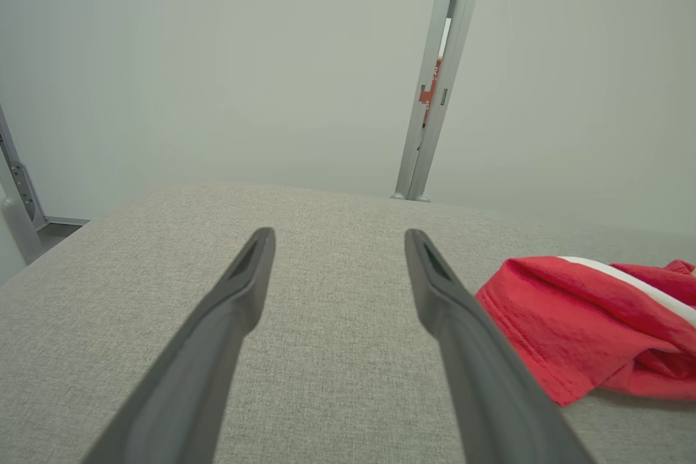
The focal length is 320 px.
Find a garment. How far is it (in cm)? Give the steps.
Location: (600, 322)
Edges: (609, 265), (609, 388)
Size in pixels = 388 - 265 = 123 px
Real size ≈ 8.7 cm
Distance = focal length · real size / size in pixels = 320 · 8.7 / 123 = 22.6 cm
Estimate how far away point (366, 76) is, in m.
0.673
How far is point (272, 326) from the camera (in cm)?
24.3
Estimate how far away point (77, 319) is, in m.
0.238
